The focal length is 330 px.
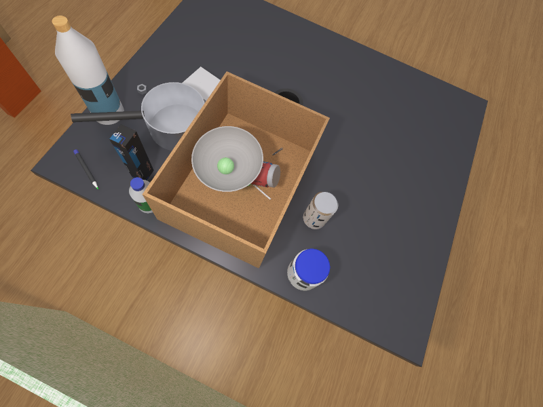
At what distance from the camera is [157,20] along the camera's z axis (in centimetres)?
212.6

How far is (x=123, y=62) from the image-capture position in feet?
6.470

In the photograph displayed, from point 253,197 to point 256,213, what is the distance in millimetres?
48

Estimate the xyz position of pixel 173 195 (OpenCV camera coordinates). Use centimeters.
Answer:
(-26.4, -2.3, 89.8)

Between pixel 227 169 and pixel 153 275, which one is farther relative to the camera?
pixel 153 275

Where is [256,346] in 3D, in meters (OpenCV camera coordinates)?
(-0.068, 0.643, 1.491)

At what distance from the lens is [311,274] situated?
2.537ft

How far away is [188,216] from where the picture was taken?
0.725m

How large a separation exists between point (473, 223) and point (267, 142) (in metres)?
1.450

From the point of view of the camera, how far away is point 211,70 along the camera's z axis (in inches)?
42.94

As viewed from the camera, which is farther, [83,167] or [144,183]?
[83,167]

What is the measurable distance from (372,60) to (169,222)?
0.909 meters

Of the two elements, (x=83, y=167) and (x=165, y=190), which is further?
(x=83, y=167)

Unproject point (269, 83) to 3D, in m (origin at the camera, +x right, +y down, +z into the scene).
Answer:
(-0.008, -0.398, 1.101)

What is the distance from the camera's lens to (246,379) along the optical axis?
1439 mm

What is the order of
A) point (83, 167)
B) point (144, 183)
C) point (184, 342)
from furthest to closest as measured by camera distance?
point (184, 342) → point (83, 167) → point (144, 183)

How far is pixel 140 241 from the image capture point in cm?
160.1

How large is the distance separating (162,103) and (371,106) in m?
0.673

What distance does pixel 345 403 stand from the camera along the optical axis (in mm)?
1451

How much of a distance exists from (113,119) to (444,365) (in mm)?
1713

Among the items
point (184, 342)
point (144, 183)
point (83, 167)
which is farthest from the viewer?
point (184, 342)

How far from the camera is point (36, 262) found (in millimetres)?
1509

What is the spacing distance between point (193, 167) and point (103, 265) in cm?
100.4
